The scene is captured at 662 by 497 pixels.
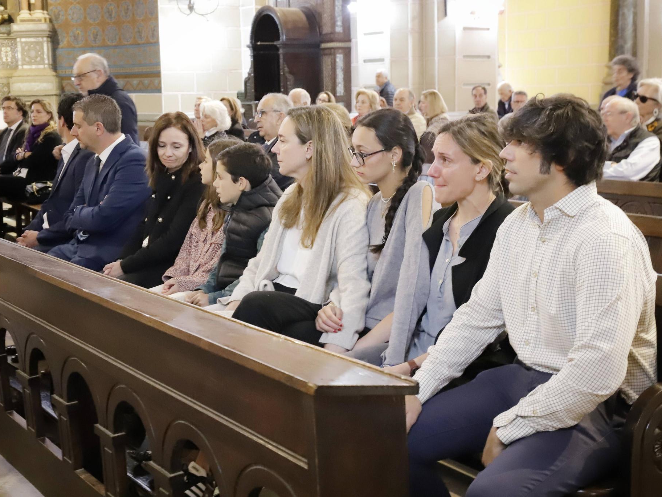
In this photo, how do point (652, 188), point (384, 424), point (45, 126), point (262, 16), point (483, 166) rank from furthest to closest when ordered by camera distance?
point (262, 16) → point (45, 126) → point (652, 188) → point (483, 166) → point (384, 424)

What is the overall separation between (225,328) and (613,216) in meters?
0.90

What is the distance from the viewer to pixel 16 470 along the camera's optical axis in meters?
2.79

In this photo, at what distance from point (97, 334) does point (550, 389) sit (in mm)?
1148

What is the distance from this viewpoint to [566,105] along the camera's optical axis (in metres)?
1.80

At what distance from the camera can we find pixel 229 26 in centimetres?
1157

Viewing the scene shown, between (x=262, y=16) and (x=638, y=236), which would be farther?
(x=262, y=16)

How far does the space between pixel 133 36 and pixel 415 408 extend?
10.9 meters

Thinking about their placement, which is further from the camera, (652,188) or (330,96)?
(330,96)

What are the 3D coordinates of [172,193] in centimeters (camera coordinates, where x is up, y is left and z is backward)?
(26, 77, -375)

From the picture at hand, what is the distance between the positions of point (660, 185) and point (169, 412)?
280 centimetres

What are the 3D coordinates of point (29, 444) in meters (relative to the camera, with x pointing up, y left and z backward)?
(-0.65, 1.01, -2.58)

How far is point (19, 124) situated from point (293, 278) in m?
5.36

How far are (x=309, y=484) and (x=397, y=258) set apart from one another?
1244 mm

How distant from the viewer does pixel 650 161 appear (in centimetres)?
475

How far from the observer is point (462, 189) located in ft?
7.37

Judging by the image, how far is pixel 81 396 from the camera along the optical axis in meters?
2.36

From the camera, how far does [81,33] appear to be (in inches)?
487

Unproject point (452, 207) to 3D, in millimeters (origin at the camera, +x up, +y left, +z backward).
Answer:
(122, -364, -2335)

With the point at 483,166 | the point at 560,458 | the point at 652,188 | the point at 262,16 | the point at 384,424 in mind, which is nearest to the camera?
the point at 384,424

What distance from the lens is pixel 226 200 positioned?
3313 mm

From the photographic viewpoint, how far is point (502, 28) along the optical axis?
1294cm

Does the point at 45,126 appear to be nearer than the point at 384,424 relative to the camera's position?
No
